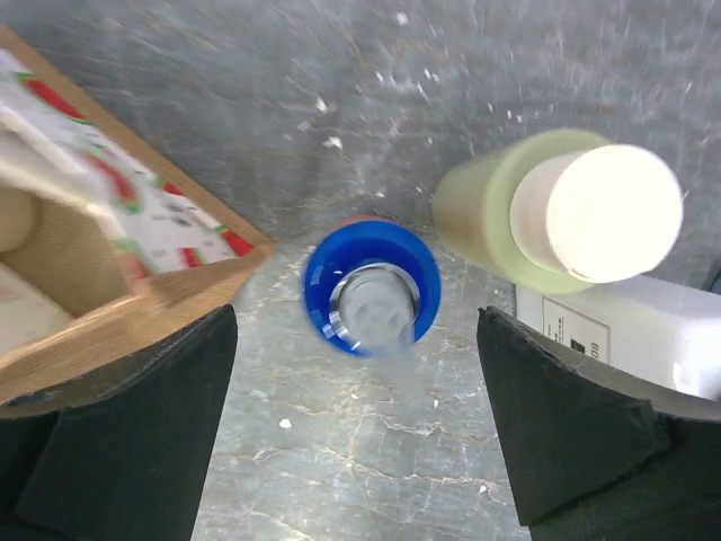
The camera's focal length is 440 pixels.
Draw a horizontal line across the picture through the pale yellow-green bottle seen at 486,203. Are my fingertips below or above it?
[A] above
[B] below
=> B
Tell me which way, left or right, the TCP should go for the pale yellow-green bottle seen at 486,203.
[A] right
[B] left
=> A
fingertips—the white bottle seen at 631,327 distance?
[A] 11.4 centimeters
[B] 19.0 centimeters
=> A
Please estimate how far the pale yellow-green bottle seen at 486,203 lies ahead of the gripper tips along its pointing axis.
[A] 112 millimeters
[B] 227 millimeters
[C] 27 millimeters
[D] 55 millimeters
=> D
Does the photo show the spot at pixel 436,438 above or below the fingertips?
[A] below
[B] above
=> A
